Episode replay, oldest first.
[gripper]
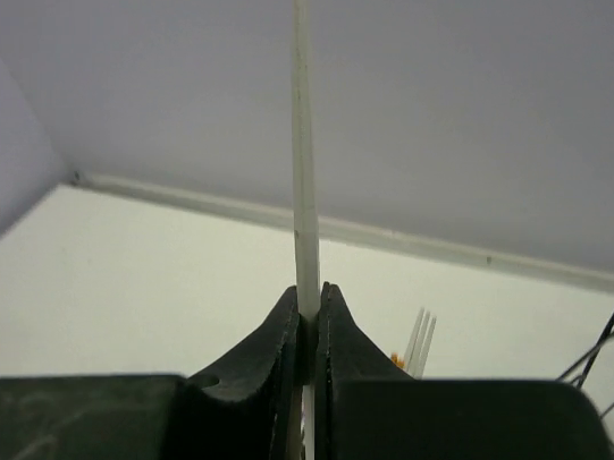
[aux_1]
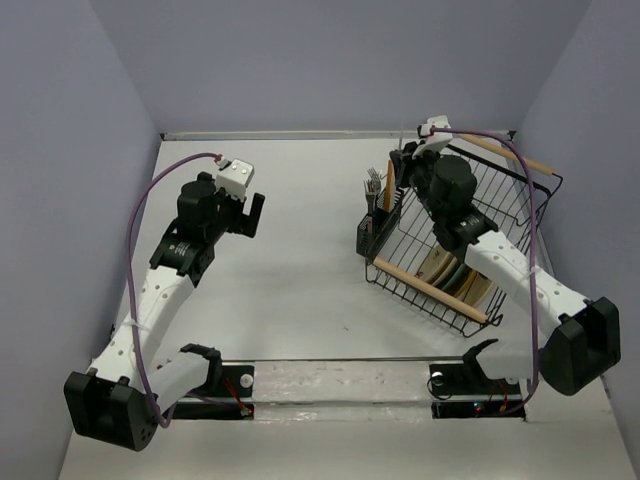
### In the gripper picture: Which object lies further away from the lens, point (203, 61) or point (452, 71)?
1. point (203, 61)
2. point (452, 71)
1

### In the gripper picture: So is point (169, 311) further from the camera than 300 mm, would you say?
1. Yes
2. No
1

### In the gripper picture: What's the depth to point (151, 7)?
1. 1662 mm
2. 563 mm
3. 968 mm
2

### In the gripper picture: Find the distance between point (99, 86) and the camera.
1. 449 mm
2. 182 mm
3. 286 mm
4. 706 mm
4

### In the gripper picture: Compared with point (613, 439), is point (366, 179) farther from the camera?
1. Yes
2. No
1

